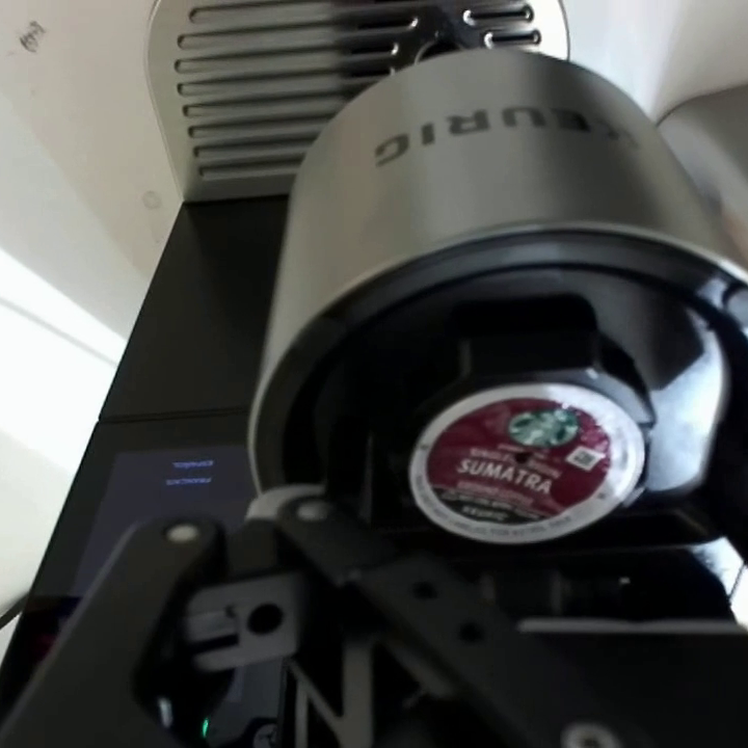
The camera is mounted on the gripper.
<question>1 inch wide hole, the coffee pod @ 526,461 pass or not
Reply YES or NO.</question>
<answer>NO</answer>
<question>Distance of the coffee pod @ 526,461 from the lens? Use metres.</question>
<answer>about 0.168 metres</answer>
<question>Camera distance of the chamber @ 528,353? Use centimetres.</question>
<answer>about 14.8 centimetres</answer>
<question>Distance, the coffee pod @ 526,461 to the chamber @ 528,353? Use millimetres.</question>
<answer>about 31 millimetres</answer>
